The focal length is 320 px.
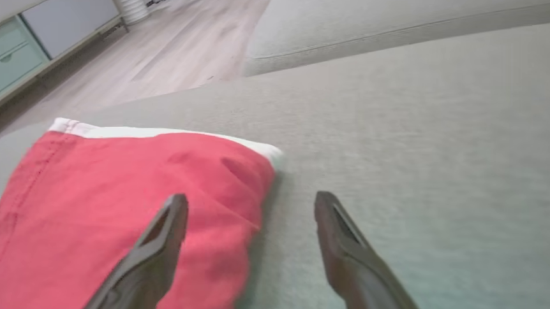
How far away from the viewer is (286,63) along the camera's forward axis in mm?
512

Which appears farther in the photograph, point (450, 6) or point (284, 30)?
point (284, 30)

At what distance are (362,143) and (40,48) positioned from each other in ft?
8.108

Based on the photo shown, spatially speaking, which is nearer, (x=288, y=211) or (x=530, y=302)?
(x=530, y=302)

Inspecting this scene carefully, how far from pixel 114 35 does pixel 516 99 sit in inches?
131.40

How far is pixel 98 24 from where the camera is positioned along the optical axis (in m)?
2.471

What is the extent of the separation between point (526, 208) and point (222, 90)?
0.275 m

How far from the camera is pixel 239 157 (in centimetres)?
16.2

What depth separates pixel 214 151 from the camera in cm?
16.1

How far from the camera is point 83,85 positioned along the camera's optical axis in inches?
75.17

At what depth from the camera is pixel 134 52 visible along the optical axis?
2.178m

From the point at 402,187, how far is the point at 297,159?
0.065m

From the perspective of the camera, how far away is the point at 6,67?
1750 millimetres

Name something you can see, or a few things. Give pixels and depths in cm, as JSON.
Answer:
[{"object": "red cloth", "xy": [106, 210], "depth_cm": 15.1}]

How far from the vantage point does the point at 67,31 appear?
7.151 feet

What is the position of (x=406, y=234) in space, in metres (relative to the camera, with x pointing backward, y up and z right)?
(-0.147, -0.037, 0.060)

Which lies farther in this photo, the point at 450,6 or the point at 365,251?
the point at 450,6

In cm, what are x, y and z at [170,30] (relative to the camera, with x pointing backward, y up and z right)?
(-238.5, 93.9, -79.0)
